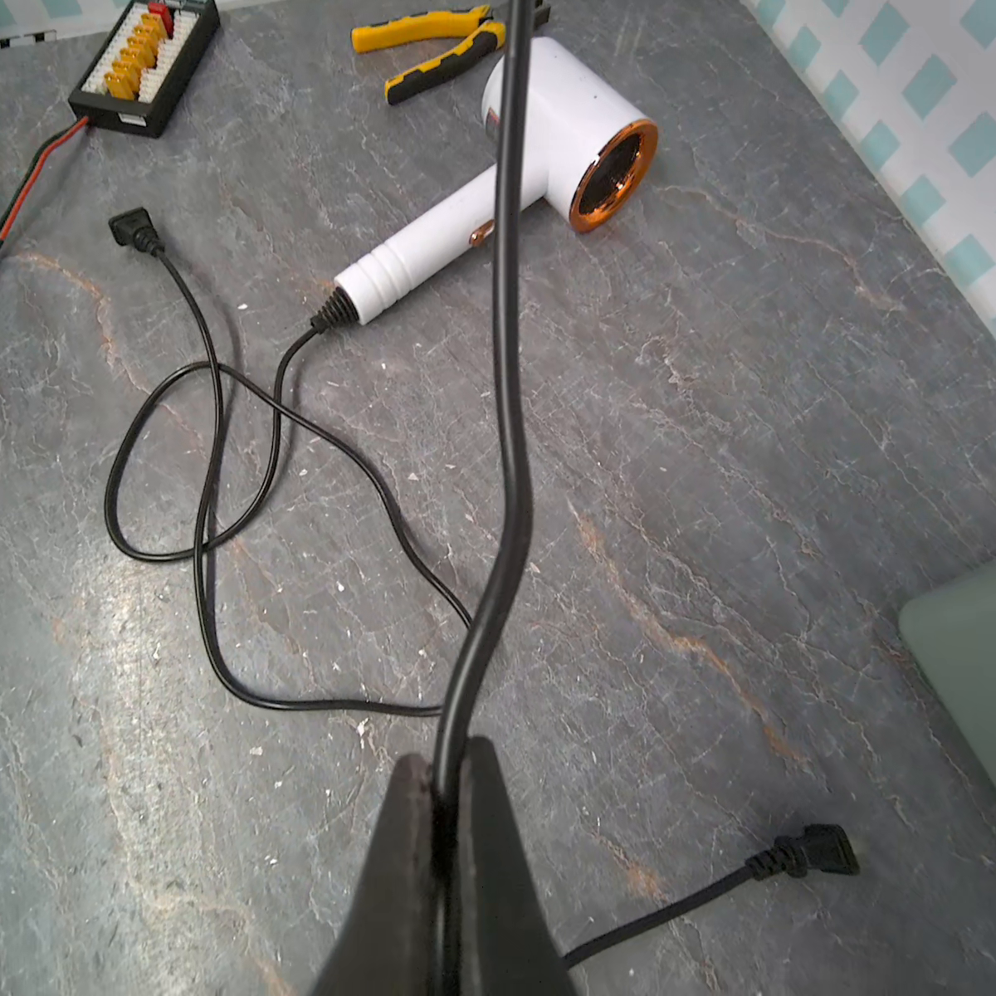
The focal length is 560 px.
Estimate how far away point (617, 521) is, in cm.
34.0
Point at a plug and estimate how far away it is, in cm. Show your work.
Location: (818, 852)
Opposite edges: (759, 853), (852, 848)
Apparent size = √((852 - 759)² + (853 - 848)²) = 93 px
Physical size ≈ 4.4 cm
Depth = focal length · physical size / apparent size = 560 · 4.4 / 93 = 26.5 cm
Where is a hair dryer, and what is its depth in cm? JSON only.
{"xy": [591, 136], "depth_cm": 35.6}
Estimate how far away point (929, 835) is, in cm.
28.6
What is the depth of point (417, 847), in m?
0.075
